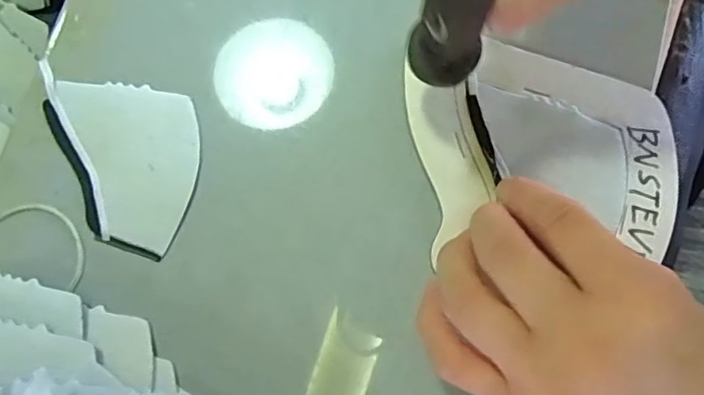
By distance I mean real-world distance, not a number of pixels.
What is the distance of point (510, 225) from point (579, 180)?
6.2 centimetres

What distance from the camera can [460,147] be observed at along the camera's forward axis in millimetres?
238

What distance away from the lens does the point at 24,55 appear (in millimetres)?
302

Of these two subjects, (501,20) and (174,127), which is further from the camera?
(174,127)

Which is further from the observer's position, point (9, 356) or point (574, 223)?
point (9, 356)

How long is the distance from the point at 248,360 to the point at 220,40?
0.495ft

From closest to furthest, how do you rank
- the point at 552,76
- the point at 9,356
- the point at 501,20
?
the point at 501,20
the point at 9,356
the point at 552,76

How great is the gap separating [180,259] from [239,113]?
7.3cm

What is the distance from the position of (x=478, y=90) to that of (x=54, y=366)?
21.4cm

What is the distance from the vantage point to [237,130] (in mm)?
249

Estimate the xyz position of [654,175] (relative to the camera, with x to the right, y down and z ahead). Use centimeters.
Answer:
(13.1, -1.0, 23.0)

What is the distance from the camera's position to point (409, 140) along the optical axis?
0.794 feet

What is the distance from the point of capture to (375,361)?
0.222 m

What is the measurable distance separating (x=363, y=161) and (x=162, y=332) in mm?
117

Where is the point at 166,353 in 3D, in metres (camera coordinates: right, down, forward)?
(-0.080, 0.068, 0.229)

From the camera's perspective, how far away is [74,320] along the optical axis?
22.8 cm

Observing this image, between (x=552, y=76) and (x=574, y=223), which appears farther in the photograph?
(x=552, y=76)

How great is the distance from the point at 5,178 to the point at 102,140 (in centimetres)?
5.2

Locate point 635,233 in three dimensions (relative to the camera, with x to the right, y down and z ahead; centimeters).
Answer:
(12.1, 1.5, 22.6)

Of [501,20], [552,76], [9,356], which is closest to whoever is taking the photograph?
[501,20]

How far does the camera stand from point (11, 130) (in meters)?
0.262

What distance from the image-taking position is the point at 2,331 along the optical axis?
0.218m

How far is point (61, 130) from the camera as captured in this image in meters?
0.254
